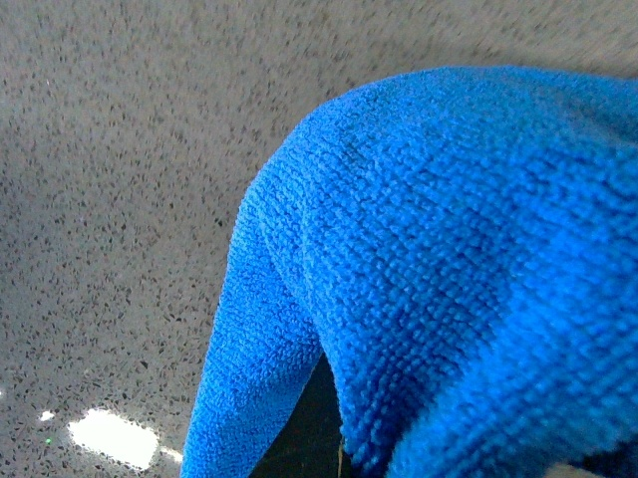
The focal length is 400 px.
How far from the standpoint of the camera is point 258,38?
19.1cm

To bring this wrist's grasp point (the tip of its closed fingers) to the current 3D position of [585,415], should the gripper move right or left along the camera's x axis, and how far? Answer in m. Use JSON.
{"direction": "right", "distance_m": 0.028}

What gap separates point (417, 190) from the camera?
61mm

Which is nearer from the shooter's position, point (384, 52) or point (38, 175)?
point (384, 52)

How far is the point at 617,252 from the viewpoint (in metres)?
0.053

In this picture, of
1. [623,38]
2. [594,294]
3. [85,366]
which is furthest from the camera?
[85,366]

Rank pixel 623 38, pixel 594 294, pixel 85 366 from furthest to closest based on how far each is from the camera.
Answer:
pixel 85 366
pixel 623 38
pixel 594 294

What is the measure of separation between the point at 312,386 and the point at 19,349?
0.197m

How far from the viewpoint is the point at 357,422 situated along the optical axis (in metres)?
0.061

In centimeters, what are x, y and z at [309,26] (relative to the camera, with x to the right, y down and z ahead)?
(-0.5, -10.4, 18.7)

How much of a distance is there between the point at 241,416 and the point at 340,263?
0.068 meters

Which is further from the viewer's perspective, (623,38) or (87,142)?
(87,142)

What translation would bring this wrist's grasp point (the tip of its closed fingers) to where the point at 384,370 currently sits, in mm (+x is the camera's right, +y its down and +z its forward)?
(2, -3, -40)

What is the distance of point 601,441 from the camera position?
5.3 centimetres

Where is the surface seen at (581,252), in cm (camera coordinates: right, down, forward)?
(3.6, 0.1, 5.4)

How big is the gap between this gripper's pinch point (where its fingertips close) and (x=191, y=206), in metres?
0.118

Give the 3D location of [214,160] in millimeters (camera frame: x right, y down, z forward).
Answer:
(-49, -39, 188)

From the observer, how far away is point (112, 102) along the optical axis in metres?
0.201

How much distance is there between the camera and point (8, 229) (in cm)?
20.3

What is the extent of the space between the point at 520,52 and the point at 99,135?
0.666 ft

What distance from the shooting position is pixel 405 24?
0.180 metres

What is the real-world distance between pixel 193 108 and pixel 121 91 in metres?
0.042

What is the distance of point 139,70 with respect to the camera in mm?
200

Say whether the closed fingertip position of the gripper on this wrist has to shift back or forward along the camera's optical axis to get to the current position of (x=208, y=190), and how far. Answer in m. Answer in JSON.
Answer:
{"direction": "forward", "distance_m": 0.087}

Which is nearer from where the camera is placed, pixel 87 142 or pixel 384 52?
pixel 384 52

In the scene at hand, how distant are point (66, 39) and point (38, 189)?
0.082 m

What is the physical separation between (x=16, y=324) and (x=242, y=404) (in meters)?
0.158
